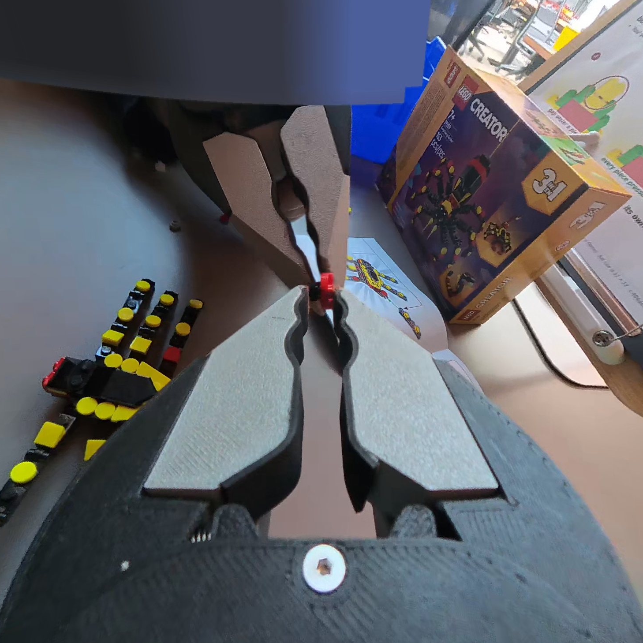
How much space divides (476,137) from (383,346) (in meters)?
0.256

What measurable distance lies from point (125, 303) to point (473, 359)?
0.854 feet

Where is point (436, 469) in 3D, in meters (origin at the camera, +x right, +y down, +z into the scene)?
(0.022, 0.028, 0.067)

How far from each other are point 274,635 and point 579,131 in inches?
15.94

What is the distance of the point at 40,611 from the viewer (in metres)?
0.048

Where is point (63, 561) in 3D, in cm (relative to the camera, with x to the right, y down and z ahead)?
(-3.9, 3.6, 5.4)

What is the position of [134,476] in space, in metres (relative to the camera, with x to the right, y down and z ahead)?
(-0.034, 0.029, 0.066)

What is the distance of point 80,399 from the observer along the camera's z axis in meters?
0.162

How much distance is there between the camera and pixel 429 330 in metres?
0.280

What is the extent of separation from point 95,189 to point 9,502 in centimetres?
21.5

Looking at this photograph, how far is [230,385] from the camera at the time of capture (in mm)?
86

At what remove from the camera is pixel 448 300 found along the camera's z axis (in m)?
0.308

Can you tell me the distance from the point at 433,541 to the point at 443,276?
28.3cm

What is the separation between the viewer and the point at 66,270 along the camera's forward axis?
21.8 centimetres

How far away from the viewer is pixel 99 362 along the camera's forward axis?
18.1 cm

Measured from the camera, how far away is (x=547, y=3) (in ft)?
13.359

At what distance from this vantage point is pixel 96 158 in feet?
0.926

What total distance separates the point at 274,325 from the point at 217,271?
165 mm
